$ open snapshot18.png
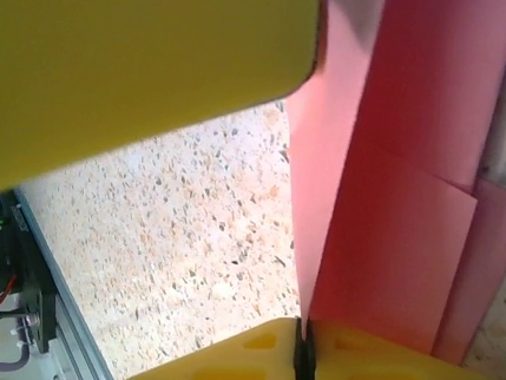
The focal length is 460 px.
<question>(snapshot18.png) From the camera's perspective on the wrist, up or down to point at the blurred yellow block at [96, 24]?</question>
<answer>That's a move up.</answer>
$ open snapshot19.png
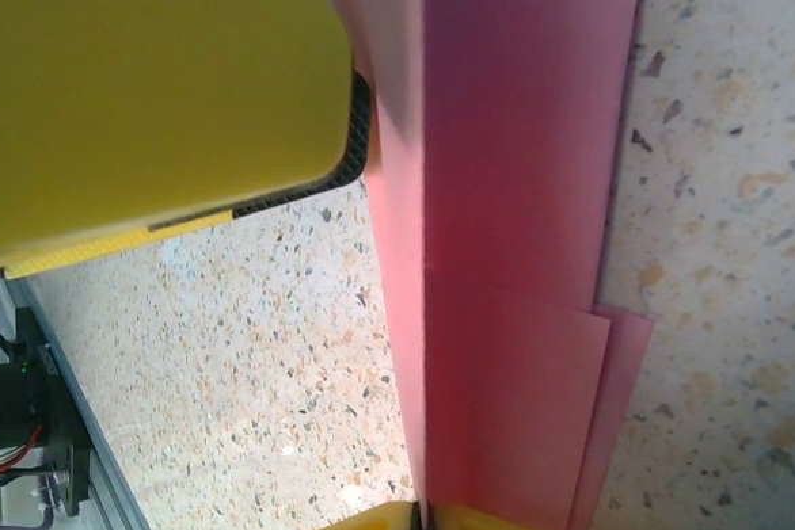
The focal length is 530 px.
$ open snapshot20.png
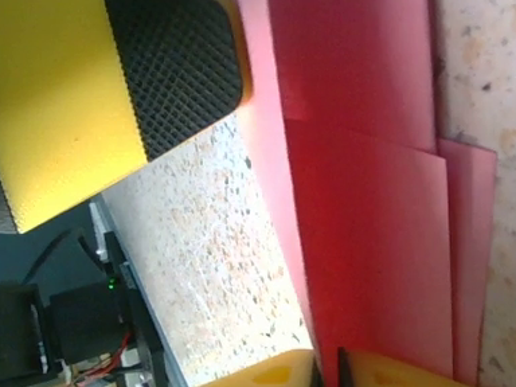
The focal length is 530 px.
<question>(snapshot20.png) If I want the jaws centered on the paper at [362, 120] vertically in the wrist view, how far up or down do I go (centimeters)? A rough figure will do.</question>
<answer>5 centimeters up in the wrist view.</answer>
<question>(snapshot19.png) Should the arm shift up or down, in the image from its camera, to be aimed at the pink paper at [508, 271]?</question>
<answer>Up, in its own frame.</answer>
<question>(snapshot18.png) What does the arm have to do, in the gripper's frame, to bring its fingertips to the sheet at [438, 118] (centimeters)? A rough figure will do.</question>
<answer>To get to the sheet at [438, 118]: 2 centimeters right, 5 centimeters up and 0 centimeters forward.</answer>
